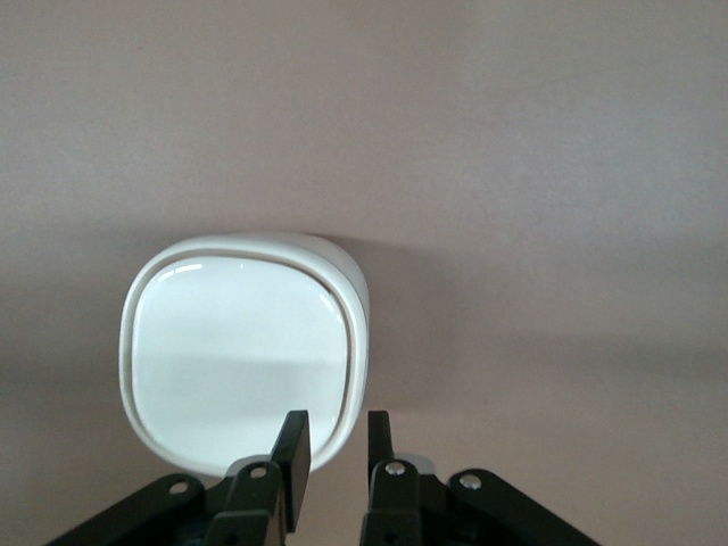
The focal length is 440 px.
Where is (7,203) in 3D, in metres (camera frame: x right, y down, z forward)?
(-0.301, -0.059, 0.361)

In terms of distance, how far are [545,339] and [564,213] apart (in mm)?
102

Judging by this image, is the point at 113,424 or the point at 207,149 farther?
the point at 113,424

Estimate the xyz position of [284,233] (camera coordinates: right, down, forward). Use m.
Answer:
(-0.066, -0.031, 0.345)

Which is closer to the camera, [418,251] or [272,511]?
[272,511]

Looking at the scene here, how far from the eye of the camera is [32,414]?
38.9cm

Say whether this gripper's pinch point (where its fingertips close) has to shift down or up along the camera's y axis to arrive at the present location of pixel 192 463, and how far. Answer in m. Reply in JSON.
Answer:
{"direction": "down", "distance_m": 0.049}

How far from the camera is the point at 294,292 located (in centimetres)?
21.9

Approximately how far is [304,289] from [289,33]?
0.727ft

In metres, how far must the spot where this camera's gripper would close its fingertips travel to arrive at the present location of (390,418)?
0.229

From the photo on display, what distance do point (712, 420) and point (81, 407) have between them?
539 mm

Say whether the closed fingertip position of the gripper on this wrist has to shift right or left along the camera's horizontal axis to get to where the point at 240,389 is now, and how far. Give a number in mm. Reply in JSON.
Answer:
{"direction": "left", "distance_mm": 57}

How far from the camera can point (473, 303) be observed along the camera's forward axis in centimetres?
35.3

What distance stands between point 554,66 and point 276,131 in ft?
0.705

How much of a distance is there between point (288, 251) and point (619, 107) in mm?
275

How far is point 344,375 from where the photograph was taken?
0.227 metres

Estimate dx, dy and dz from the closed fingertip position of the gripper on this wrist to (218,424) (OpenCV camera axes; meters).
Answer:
(-0.069, 0.026, 0.075)

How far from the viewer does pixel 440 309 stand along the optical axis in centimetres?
35.6

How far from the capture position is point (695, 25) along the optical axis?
0.314 m

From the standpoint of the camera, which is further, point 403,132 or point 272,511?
point 403,132

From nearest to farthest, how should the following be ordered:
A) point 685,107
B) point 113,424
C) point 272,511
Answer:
point 272,511
point 685,107
point 113,424

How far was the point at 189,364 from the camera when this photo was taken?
0.226 metres

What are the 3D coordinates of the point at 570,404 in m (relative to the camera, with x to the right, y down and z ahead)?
(0.167, 0.108, 0.361)

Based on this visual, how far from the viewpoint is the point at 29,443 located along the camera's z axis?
0.393 meters

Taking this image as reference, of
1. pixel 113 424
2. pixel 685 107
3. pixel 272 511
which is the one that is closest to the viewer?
pixel 272 511

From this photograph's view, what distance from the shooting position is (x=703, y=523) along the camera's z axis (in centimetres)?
37.0

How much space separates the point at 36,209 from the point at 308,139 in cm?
23.6
